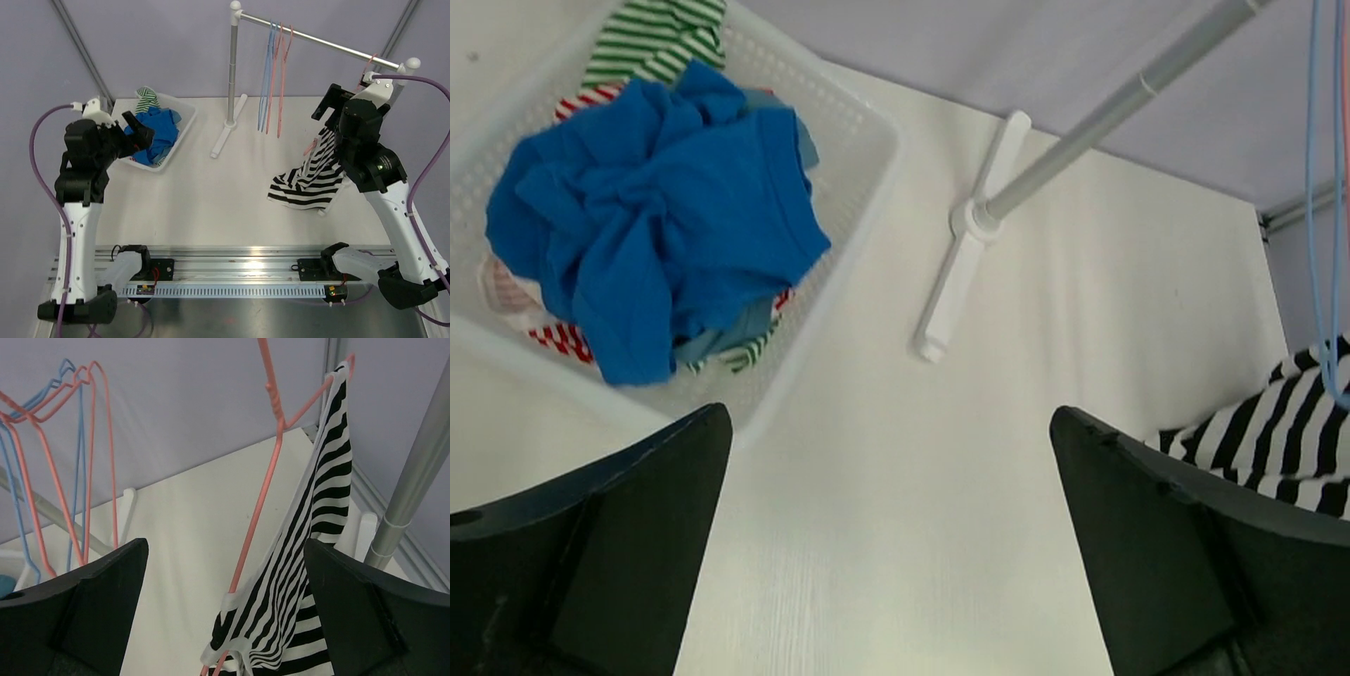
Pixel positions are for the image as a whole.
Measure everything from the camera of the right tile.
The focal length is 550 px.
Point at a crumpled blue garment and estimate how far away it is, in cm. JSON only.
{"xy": [649, 225], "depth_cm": 35.6}
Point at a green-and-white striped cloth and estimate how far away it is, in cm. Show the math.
Location: (661, 37)
Endpoints: (594, 49), (719, 33)
Span in pixels = √((719 - 594)² + (49 - 33)²) = 126 px
Real span ≈ 9.2 cm
Depth = focal length · real span / span in pixels = 550 · 9.2 / 126 = 40.2 cm
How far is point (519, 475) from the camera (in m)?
0.398
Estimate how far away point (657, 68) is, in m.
0.407
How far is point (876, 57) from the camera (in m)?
0.629
